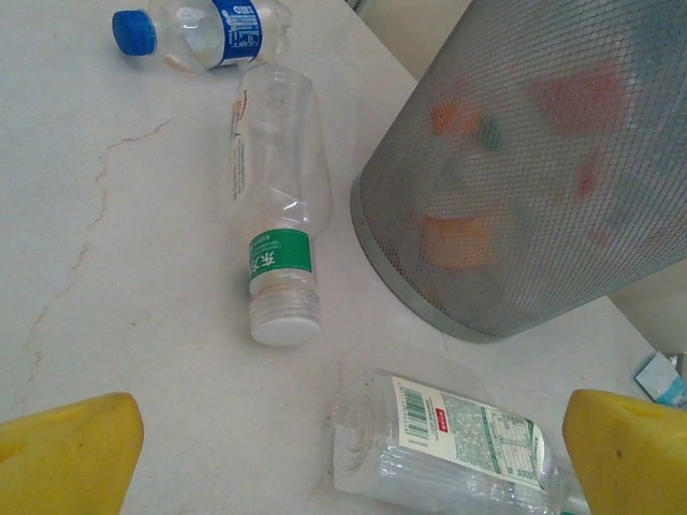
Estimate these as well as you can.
please estimate depth for the barcode-label bottle at x=451, y=440

approximately 0.209 m

please estimate depth for the surface at x=632, y=202

approximately 0.226 m

Of the surface at x=140, y=392 and the green-label bottle at x=274, y=204, is the latter farther from the camera?

yes

Farther one, the surface at x=379, y=263 or the surface at x=318, y=229?

the surface at x=379, y=263

Check whether the surface at x=106, y=98 lies at a greater depth than the surface at x=507, y=135.

yes

Need depth of the surface at x=128, y=71 from the camera.

approximately 0.327 m

how far apart the surface at x=632, y=202 and the green-label bottle at x=274, y=204

approximately 0.202 m

